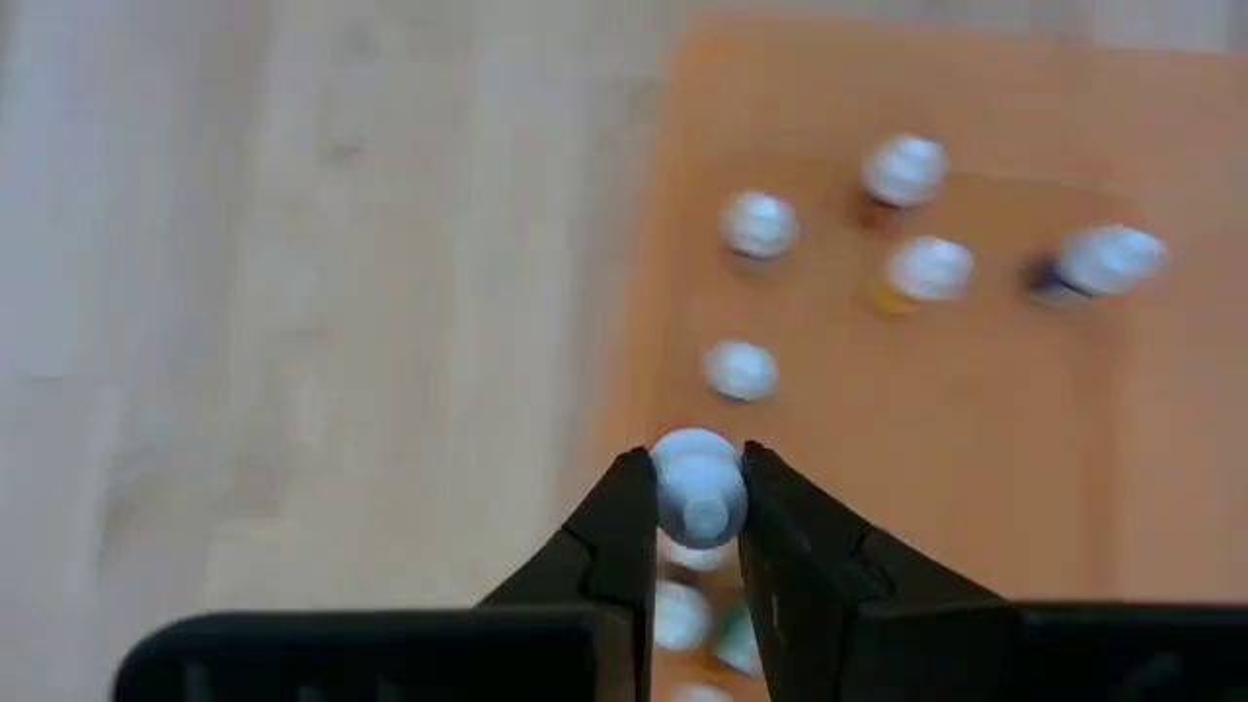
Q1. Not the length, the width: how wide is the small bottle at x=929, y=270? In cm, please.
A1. approx. 2.0 cm

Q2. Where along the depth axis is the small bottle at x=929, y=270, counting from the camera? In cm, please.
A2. approx. 19.2 cm

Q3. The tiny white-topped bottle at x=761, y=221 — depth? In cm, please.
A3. approx. 19.7 cm

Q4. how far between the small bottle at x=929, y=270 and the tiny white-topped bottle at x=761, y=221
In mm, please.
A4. approx. 53 mm

